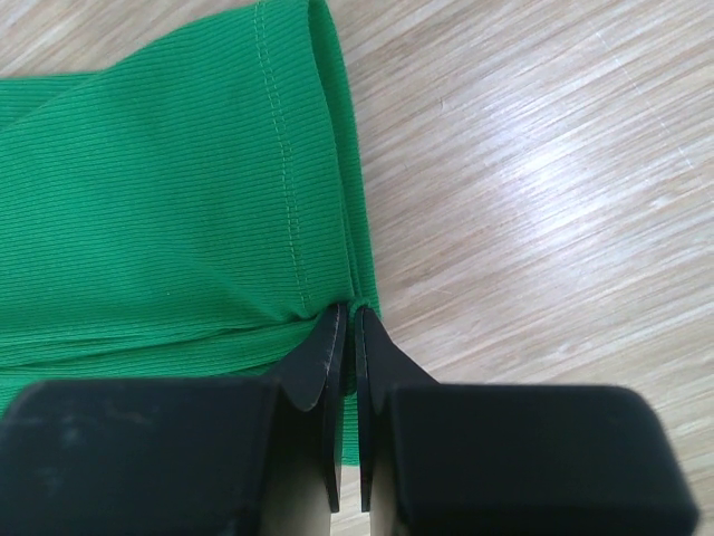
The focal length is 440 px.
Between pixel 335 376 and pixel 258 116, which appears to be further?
pixel 258 116

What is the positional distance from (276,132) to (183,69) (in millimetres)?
35

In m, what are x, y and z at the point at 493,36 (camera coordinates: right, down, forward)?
(0.041, -0.071, 0.132)

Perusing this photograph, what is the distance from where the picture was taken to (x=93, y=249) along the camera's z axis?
0.519ft

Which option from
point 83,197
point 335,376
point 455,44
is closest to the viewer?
point 335,376

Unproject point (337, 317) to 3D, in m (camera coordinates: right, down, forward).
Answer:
(-0.006, 0.015, 0.134)

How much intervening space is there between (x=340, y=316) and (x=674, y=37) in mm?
130

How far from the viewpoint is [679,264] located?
0.148 m

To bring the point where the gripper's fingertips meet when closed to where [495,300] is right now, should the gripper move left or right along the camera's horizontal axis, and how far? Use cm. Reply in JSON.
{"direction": "right", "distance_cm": 5.2}

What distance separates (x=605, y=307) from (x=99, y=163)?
0.605 feet

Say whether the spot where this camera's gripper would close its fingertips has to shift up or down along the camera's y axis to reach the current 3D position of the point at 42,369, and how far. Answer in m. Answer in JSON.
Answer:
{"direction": "down", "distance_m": 0.024}

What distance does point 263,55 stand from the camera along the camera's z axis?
13.4 centimetres

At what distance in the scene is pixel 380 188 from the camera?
148mm

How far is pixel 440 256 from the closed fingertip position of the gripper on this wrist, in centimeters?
3.8

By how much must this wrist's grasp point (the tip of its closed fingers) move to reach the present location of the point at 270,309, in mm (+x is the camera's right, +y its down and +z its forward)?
(-29, -3, 9)

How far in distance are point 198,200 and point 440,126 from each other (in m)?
0.086

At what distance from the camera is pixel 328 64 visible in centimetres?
13.6

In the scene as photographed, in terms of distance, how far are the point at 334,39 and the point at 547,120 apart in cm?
7.1

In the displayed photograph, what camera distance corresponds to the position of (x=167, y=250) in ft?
0.512

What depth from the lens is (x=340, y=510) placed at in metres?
0.190

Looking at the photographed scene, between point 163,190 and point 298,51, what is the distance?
0.066m

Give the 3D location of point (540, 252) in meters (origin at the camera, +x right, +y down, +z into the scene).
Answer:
(0.063, -0.005, 0.151)

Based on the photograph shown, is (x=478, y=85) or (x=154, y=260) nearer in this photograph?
(x=478, y=85)

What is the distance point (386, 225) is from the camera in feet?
0.498

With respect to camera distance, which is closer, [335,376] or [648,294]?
[335,376]

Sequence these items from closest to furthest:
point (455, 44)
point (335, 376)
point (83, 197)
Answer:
1. point (335, 376)
2. point (455, 44)
3. point (83, 197)

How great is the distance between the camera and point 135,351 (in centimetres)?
17.2
